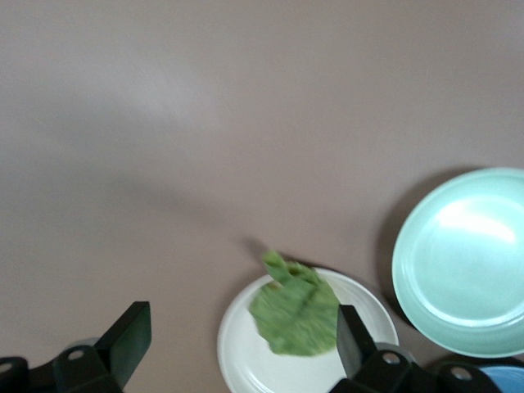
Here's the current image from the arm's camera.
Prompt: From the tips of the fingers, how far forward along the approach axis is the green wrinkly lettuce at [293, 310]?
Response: Approximately 17.4cm.

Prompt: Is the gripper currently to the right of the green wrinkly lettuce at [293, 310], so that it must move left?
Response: No

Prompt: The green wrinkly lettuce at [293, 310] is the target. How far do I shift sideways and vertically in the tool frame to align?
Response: Right: 4.1cm, down: 7.3cm.

